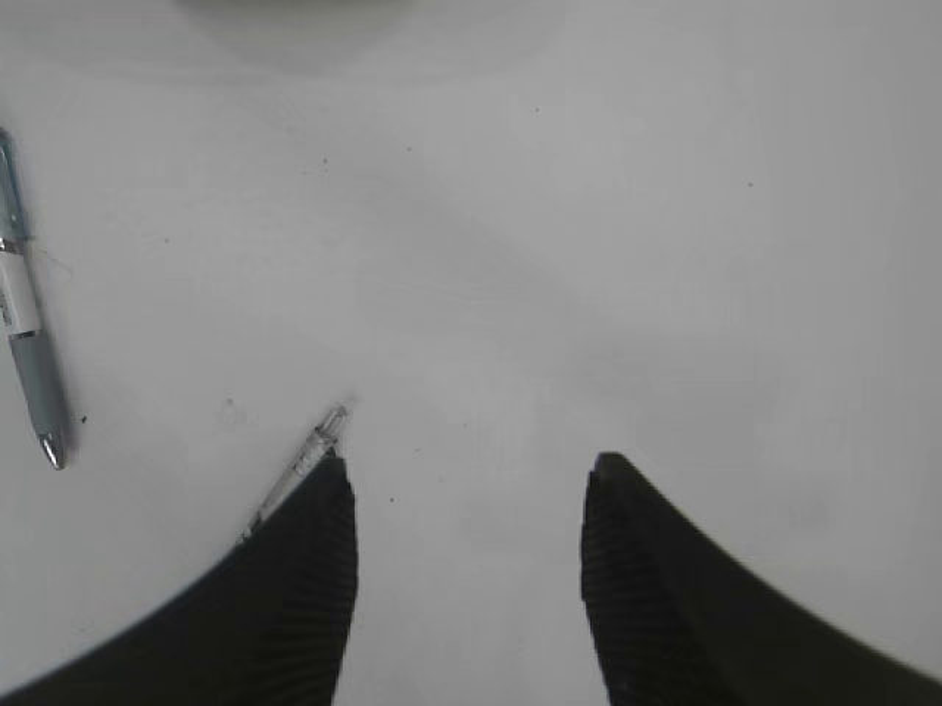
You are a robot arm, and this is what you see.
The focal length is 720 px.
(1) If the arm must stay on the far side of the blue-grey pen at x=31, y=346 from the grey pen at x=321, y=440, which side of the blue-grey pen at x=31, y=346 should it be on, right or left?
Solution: Left.
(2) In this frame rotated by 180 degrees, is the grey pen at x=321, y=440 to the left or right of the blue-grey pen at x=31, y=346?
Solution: Left.
